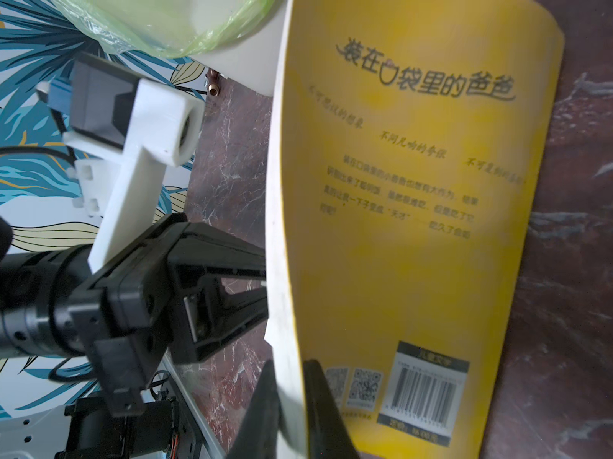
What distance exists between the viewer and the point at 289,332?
0.236ft

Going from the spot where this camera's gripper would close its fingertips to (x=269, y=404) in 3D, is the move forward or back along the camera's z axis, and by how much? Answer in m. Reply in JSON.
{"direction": "back", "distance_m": 0.024}

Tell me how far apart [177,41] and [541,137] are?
305 mm

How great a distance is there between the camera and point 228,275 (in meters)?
0.137

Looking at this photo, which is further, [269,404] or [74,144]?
[74,144]

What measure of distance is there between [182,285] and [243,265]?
32 mm

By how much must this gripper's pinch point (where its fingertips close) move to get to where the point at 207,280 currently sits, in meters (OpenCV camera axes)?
(-0.050, -0.022, 0.047)

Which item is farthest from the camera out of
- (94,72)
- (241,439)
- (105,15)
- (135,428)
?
(135,428)

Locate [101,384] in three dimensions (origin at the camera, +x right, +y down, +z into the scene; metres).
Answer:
(-0.092, 0.065, 0.110)

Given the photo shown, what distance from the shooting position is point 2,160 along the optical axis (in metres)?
0.477

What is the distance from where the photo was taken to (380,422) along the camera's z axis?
12.8cm

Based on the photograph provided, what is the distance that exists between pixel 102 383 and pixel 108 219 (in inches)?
2.71

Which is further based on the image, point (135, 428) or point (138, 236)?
point (135, 428)

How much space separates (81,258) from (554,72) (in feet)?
0.868

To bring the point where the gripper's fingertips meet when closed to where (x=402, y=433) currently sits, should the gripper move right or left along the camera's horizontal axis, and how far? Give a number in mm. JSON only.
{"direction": "right", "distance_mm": 52}

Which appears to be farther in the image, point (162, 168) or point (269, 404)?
point (162, 168)

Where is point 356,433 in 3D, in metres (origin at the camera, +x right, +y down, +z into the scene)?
(0.023, 0.089, 0.124)

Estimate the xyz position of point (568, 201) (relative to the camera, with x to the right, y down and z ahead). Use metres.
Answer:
(0.124, -0.013, 0.131)

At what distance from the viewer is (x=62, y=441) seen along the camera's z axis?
0.950 ft

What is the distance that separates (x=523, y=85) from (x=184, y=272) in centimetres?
19.2

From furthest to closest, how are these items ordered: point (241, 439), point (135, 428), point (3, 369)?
point (3, 369)
point (135, 428)
point (241, 439)

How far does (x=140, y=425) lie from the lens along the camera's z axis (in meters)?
0.362

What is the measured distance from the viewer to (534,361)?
0.129 m

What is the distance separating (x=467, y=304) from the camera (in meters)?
0.136

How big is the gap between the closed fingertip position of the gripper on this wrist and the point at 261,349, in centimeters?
21.5

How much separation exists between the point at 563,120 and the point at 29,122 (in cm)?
81.6

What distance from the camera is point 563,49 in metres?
0.141
